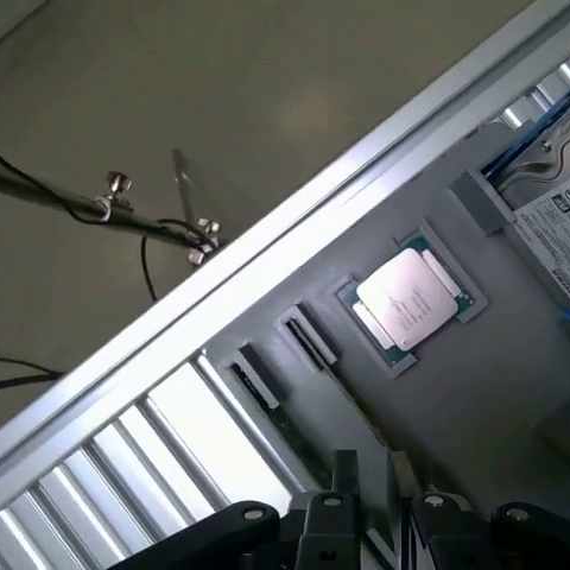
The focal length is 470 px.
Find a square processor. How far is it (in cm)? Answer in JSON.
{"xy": [404, 296], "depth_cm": 23.6}
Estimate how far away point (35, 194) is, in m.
0.337
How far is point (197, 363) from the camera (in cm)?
26.5
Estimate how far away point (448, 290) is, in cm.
23.7
